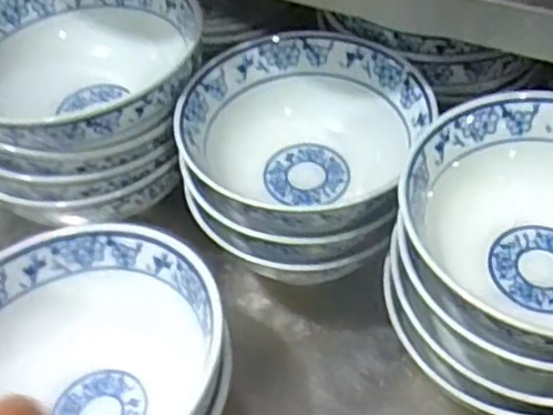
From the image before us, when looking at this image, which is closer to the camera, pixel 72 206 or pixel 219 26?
pixel 72 206

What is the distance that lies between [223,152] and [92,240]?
0.393ft

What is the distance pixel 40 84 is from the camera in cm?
62.5

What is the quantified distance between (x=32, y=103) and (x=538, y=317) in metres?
0.442

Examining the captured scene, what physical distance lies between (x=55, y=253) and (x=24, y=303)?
0.044 meters

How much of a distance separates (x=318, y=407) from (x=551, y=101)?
0.296m

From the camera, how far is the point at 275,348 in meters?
0.602

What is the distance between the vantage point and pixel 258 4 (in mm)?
675

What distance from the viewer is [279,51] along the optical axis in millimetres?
594

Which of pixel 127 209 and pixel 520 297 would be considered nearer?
pixel 520 297

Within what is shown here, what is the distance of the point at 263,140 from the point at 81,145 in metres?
0.143

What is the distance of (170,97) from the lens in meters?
0.550

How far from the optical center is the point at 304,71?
0.598 metres

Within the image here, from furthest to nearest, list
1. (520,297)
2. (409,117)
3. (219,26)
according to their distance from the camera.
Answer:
(219,26) > (409,117) > (520,297)

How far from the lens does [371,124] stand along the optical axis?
578mm

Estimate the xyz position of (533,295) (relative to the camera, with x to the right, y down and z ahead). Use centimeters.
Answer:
(17.0, 5.8, 46.6)

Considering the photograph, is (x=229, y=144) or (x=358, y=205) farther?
(x=229, y=144)

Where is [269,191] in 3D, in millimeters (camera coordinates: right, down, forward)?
(-5, -13, 576)

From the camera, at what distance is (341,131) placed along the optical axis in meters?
0.581

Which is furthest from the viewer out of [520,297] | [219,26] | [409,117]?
[219,26]

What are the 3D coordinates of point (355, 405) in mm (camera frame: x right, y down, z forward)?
(64, 160, 573)

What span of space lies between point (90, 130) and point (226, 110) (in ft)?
0.366

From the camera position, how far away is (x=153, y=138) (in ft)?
1.846
